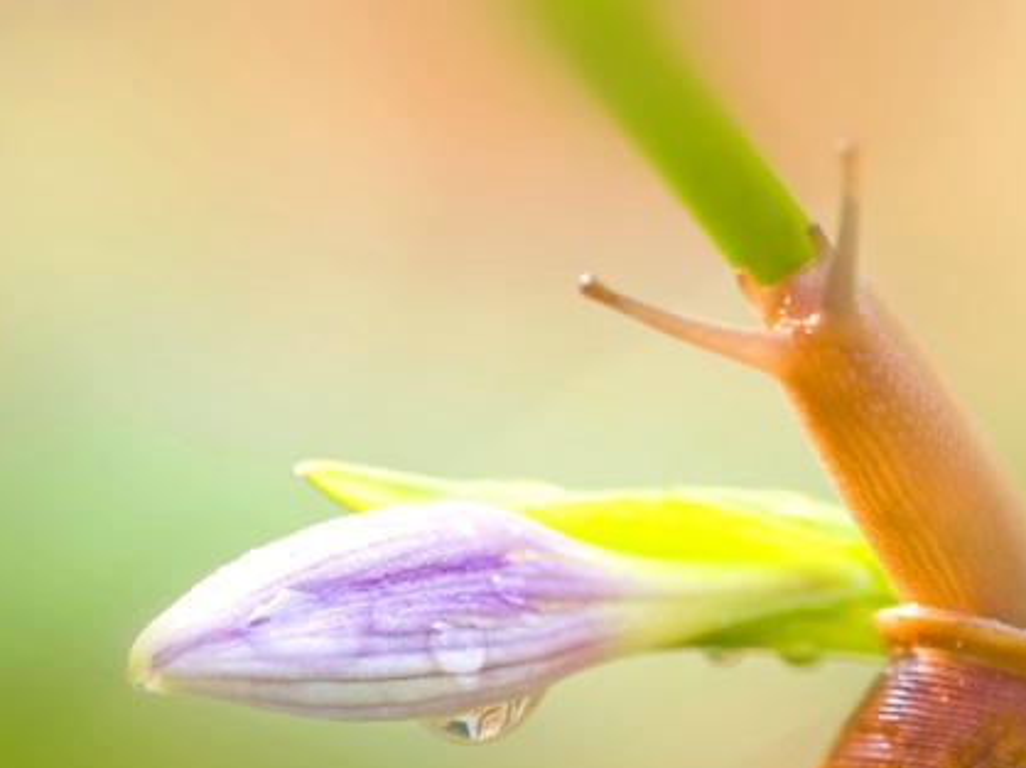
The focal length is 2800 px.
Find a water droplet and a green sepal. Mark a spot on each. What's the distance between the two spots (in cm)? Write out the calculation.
Water droplet: pixel (484, 722), depth ≈ 9.3 cm
Green sepal: pixel (678, 541), depth ≈ 9.4 cm
Offset across the image ≈ 0.9 cm
Depth offset = 9.4 - 9.3 = 0.1 cm
Straight-line distance = √(offset across the image² + depth offset²) = √(0.9² + 0.1²) = 0.9 cm
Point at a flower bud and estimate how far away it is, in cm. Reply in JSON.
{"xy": [440, 614], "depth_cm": 8.7}
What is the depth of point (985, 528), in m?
0.093
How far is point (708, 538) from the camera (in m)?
0.095
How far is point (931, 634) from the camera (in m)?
0.092
